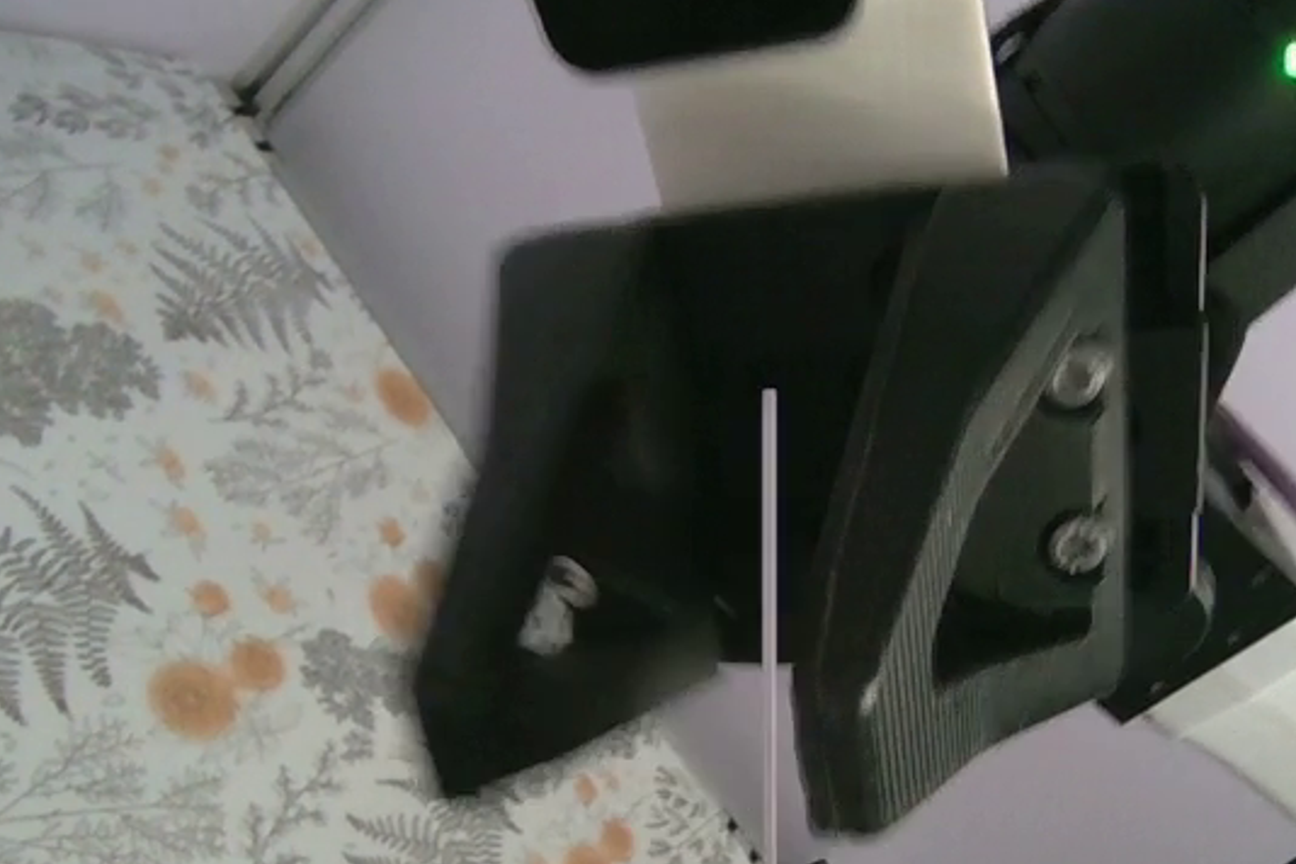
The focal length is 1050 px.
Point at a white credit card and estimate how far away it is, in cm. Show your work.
Position in the image: (850, 112)
Opposite edges: (643, 116), (990, 79)
Apparent size = √((990 − 643)² + (116 − 79)²) = 349 px
Real size ≈ 4.6 cm
Distance = focal length × real size / apparent size = 1050 × 4.6 / 349 = 13.8 cm
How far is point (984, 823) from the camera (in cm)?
77.1
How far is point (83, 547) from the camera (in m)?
0.477
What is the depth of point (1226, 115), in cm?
17.9
